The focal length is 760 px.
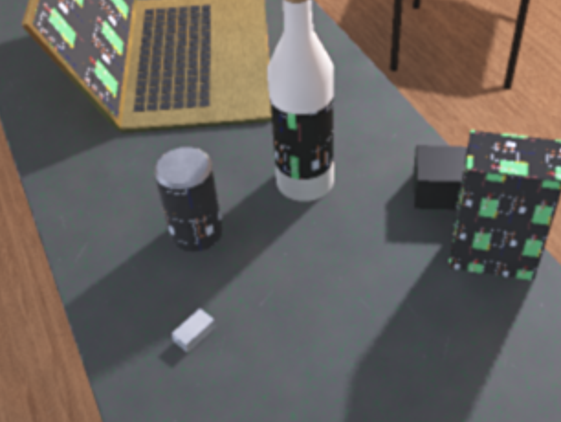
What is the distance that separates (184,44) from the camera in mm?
1208

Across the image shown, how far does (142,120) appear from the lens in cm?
109.5

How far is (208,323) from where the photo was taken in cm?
85.5

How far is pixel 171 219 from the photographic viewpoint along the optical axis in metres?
0.903

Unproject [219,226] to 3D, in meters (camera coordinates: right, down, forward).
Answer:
(-0.075, 0.019, 0.938)

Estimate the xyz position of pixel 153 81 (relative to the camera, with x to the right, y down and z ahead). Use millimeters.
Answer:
(-192, -195, 1150)

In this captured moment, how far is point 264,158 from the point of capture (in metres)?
1.046

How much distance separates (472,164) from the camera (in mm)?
785

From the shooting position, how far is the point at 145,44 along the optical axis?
3.980 ft

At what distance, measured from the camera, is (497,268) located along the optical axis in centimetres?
88.5

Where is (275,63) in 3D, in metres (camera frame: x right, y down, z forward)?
(-0.005, -0.167, 0.854)

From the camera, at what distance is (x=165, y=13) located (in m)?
1.270

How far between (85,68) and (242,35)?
282 millimetres

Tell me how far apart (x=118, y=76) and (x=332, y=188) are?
376 mm
